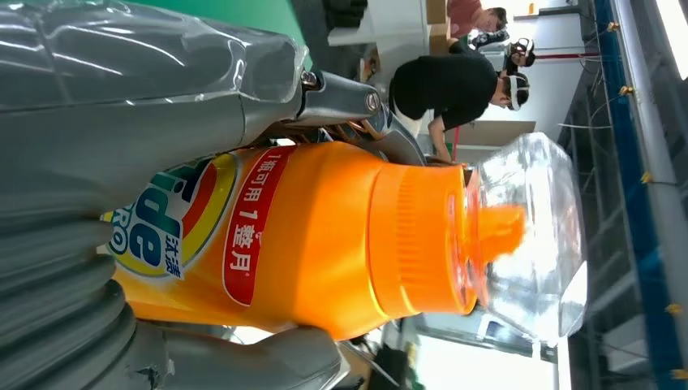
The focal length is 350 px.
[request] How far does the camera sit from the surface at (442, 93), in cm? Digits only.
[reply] 182.6
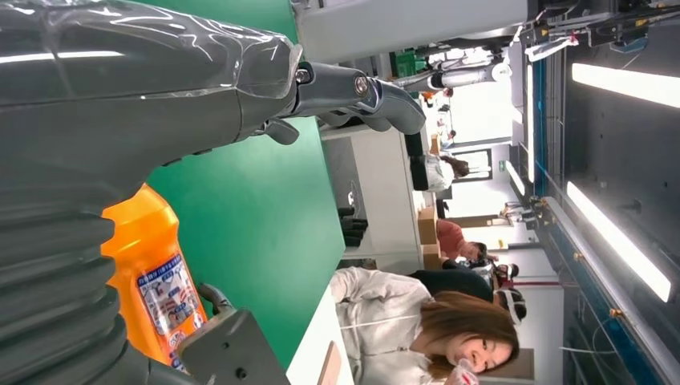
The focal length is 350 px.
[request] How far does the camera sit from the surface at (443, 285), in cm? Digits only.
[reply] 190.3
